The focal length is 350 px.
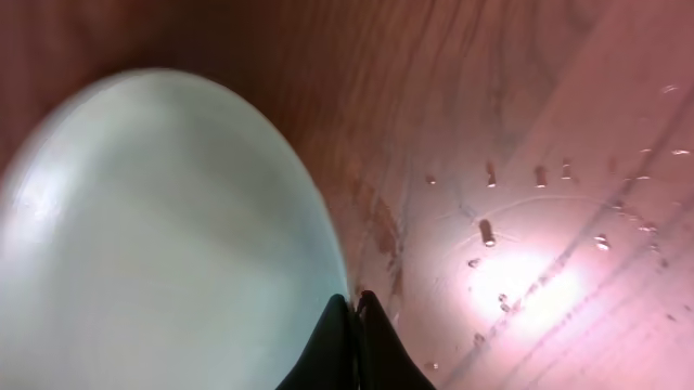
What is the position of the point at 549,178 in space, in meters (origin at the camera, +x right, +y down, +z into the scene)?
(0.088, -0.007, 0.150)

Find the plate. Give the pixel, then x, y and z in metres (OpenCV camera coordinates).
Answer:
[163,238], at (-0.079, 0.020, 0.154)

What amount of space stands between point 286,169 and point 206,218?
0.040 meters

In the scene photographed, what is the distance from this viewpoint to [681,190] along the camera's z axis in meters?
0.147

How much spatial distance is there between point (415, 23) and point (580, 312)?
151 millimetres

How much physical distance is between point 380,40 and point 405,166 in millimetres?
52

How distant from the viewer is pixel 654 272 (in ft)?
0.516

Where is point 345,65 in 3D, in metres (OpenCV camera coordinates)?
(0.001, -0.052, 0.144)

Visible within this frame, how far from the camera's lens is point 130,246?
157 millimetres

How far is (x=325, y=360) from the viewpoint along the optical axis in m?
0.063

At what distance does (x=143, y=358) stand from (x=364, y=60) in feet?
0.522

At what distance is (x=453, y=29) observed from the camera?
13.8 centimetres

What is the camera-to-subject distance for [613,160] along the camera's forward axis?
0.146 meters

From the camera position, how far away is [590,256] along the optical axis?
15.7cm

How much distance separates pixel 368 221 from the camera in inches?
6.31
